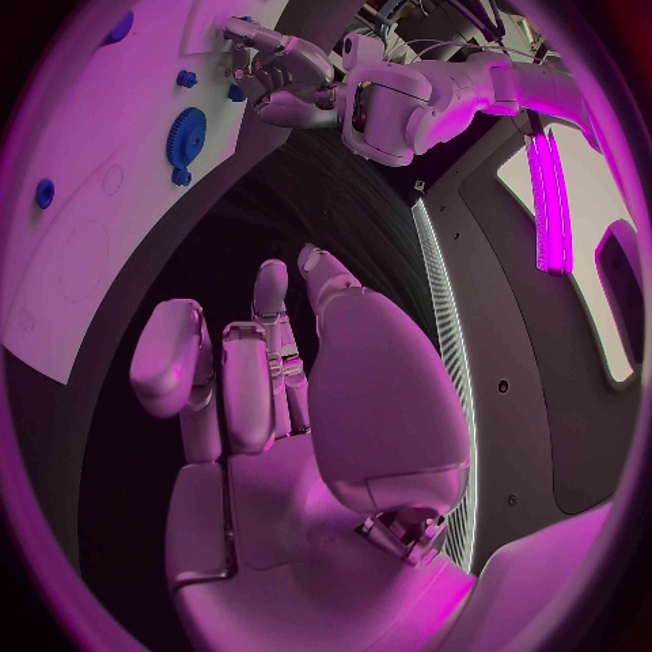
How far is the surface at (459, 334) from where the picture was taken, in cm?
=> I'd estimate 128 cm.
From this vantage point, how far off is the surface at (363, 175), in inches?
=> Estimated at 66 in.
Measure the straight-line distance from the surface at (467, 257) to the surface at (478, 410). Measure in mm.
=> Roughly 1205 mm in a straight line.
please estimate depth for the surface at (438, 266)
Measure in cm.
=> 173 cm.
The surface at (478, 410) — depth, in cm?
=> Approximately 95 cm.
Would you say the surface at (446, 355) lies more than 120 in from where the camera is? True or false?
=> False.
